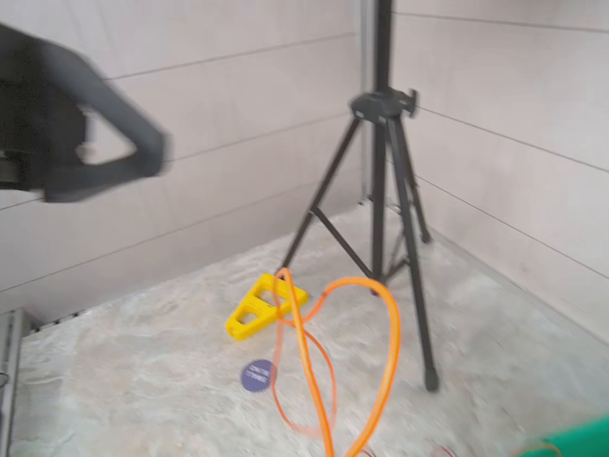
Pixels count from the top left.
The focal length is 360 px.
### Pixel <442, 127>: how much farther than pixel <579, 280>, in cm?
Around 16.9 cm deeper.

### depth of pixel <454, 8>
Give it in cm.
Roughly 58.1 cm from the viewpoint.

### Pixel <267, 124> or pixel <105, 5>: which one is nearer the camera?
Pretty sure it's pixel <105, 5>.

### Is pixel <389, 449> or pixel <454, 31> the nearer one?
It's pixel <389, 449>.

